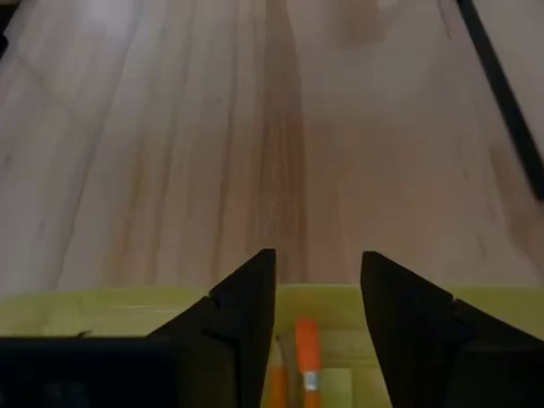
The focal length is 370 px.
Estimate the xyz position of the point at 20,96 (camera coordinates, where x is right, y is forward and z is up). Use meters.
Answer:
(-0.201, 0.304, 0.086)

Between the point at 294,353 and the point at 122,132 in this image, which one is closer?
the point at 294,353

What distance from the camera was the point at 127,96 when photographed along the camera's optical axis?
284 millimetres

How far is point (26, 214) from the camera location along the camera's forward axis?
9.51 inches

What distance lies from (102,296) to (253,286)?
6.09 inches

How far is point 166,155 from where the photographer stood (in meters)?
0.248

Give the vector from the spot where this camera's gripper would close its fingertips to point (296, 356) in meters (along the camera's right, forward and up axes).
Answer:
(-0.005, 0.060, -0.051)

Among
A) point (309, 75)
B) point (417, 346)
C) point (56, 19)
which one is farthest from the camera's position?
point (56, 19)

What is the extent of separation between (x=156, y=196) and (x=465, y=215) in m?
0.181

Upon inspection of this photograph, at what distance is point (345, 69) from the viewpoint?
263 millimetres

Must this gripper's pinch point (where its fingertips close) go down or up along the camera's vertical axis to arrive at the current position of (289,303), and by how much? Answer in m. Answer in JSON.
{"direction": "down", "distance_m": 0.025}

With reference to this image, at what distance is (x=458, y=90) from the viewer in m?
0.238

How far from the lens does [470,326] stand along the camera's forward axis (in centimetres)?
6.1

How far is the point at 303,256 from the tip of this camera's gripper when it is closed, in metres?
0.088

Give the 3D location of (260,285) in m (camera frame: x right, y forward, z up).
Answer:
(-0.003, 0.081, -0.018)

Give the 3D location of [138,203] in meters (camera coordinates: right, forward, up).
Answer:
(-0.082, 0.232, 0.000)

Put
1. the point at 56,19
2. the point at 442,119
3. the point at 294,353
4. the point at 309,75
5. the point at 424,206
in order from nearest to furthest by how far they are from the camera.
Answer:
the point at 294,353
the point at 424,206
the point at 442,119
the point at 309,75
the point at 56,19

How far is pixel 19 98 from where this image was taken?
30.4cm

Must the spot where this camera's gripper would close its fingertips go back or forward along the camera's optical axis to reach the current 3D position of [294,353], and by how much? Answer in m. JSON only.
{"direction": "forward", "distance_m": 0.062}

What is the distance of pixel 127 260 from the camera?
21.2 cm

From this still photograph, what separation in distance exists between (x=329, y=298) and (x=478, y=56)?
0.208 metres

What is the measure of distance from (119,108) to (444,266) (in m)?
0.246

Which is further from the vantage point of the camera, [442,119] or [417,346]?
[442,119]

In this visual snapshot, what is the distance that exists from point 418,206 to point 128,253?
0.167 metres

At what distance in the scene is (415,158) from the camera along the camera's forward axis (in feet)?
0.711

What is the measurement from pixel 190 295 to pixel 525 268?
171 mm
